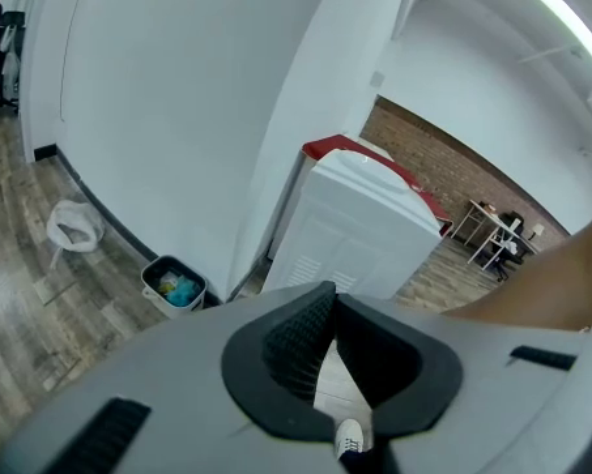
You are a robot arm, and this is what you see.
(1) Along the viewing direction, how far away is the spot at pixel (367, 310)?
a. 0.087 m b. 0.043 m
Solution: a
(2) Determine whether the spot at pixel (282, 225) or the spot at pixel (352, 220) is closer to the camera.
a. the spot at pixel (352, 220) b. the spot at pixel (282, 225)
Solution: a
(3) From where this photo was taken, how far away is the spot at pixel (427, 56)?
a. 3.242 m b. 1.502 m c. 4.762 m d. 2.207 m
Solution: b
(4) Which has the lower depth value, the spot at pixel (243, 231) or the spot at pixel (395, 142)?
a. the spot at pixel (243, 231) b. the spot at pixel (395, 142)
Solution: a
